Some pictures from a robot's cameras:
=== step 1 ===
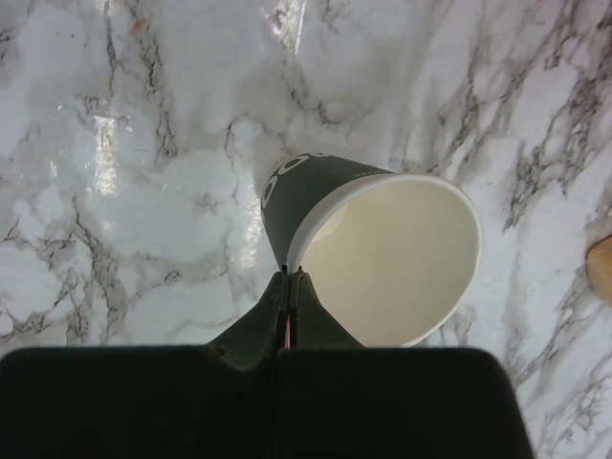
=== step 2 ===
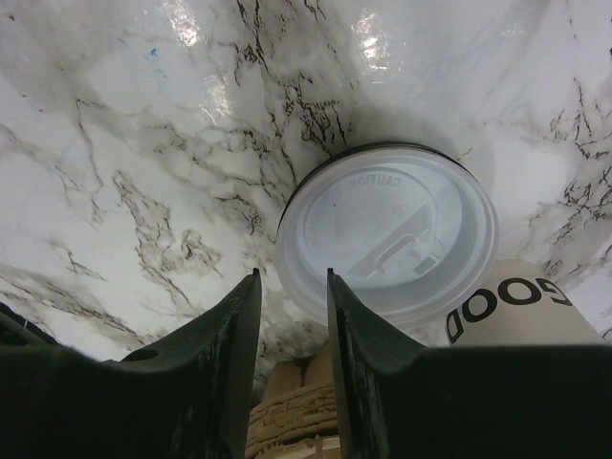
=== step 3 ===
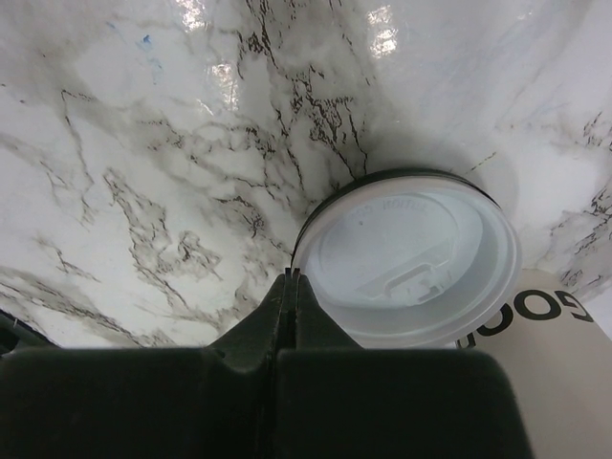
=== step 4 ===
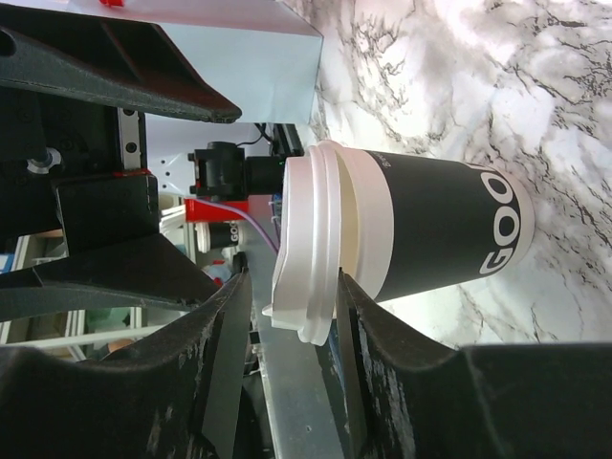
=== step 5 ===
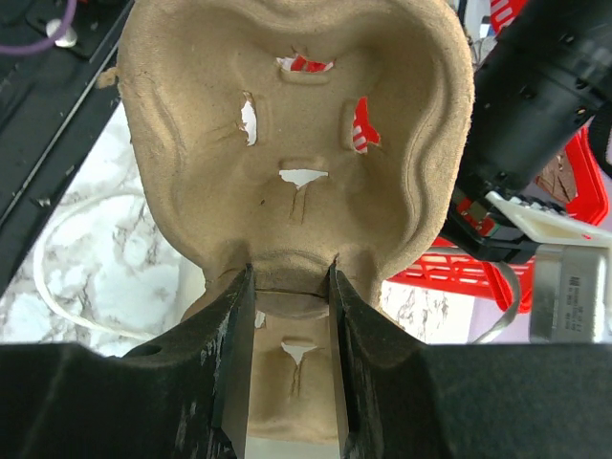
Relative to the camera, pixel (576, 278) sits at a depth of 5.7 inches.
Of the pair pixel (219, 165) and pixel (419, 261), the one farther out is pixel (419, 261).
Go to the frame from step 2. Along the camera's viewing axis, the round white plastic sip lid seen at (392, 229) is 6.5 inches out.
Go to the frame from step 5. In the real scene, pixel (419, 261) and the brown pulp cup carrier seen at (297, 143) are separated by 16.1 inches, point to point.
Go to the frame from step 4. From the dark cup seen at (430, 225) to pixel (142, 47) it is 5.9 inches.
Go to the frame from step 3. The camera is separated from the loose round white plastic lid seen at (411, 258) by 6.6 inches.
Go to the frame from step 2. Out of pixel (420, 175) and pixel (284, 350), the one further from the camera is pixel (284, 350).
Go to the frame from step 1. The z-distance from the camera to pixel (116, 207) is 9.4 inches.
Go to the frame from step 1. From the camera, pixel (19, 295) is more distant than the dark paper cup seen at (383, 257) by 1.8 inches.
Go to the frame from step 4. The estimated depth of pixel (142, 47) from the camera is 6.5 inches.
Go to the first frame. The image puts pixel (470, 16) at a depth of 9.2 inches.
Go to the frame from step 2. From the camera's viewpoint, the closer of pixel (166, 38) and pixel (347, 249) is pixel (166, 38).
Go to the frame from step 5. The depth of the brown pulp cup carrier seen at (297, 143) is 6.4 inches.
